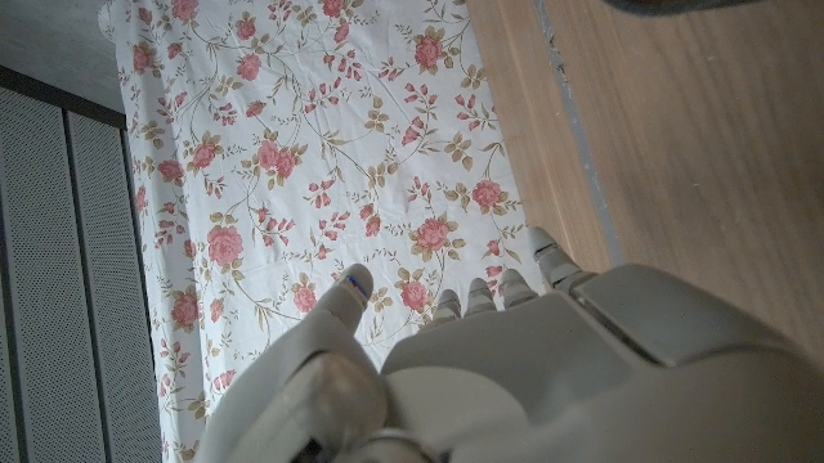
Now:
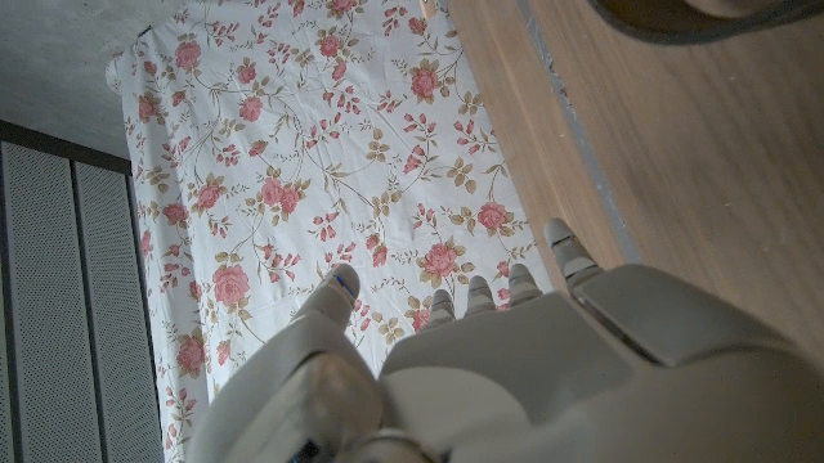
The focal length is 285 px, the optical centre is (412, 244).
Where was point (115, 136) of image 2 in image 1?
[108, 87]
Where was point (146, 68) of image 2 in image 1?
[140, 16]
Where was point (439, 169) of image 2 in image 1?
[437, 143]
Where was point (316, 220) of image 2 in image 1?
[311, 187]
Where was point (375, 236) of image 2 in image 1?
[369, 206]
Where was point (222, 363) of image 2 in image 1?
[214, 320]
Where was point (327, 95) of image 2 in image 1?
[328, 58]
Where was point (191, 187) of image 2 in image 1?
[186, 144]
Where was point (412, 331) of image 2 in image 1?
[401, 302]
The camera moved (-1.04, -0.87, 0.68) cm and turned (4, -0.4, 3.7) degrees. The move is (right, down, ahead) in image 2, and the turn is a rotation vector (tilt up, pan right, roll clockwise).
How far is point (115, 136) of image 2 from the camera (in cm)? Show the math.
Same point in image 1: (108, 87)
Lens distortion: small, but non-square pixels can throw off triangulation
Estimated depth: about 110.5 cm
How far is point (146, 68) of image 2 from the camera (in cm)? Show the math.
Same point in image 1: (140, 16)
Lens distortion: small, but non-square pixels can throw off triangulation
Estimated depth: about 73.5 cm
